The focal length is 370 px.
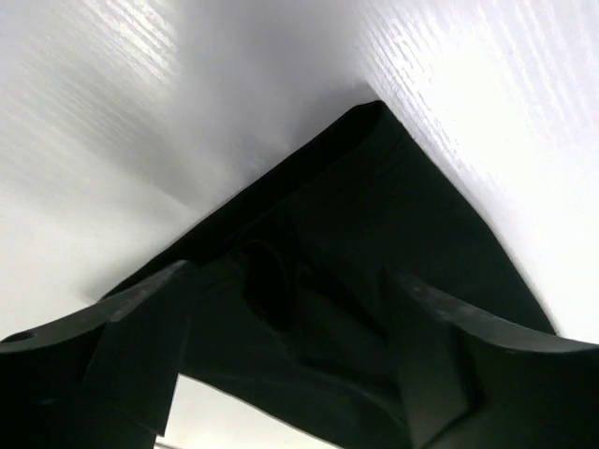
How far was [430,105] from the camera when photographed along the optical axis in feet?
0.457

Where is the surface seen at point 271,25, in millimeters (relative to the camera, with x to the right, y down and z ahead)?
(-10, -68, 120)

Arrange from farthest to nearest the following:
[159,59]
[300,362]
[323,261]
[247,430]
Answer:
[247,430] → [300,362] → [323,261] → [159,59]

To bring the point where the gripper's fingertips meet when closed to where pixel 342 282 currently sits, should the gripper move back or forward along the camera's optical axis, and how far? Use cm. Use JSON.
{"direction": "forward", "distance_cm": 4.0}

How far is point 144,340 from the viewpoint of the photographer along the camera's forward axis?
0.351ft

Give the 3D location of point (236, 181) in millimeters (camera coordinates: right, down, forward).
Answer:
(-28, -21, 157)

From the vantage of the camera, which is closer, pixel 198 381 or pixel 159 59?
pixel 159 59

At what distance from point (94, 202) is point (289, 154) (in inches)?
3.49

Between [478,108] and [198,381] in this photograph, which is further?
[198,381]

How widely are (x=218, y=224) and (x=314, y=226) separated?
44 millimetres

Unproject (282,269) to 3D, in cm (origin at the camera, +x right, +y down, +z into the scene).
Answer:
(-1.0, 2.0, 18.2)

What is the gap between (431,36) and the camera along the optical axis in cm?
12.4

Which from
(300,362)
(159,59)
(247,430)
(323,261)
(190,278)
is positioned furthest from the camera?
(247,430)

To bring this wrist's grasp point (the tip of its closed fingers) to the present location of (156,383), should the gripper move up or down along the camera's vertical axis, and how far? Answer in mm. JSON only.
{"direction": "down", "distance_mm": 33}

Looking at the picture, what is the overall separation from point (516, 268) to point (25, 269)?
25.7 centimetres

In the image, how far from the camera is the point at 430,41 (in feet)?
0.410

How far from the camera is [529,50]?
128 millimetres

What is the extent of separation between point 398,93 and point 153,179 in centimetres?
10.5

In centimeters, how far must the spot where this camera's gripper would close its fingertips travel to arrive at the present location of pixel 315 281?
4.1

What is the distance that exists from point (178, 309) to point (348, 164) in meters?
0.088

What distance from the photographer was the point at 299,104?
137 millimetres

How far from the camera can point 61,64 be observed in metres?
0.124

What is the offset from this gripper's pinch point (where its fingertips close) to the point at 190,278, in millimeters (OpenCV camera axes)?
(-41, 4, 4)

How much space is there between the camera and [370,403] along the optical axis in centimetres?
26.5

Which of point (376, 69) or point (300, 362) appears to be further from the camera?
point (300, 362)

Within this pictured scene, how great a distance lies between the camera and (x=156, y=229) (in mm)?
171

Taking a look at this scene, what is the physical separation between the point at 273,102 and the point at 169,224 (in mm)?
75
